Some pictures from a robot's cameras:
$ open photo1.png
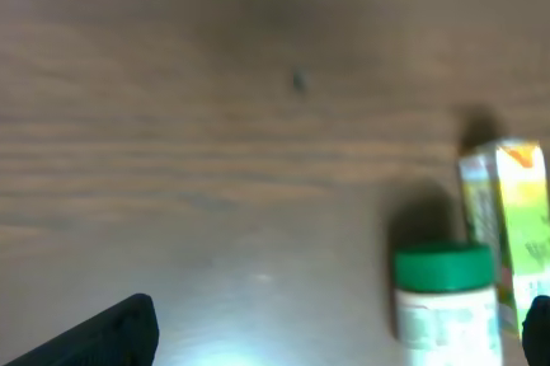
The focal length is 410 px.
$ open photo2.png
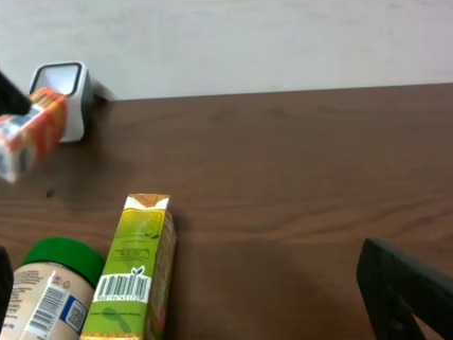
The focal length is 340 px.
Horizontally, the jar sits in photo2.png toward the left.
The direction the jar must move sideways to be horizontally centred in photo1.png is left.
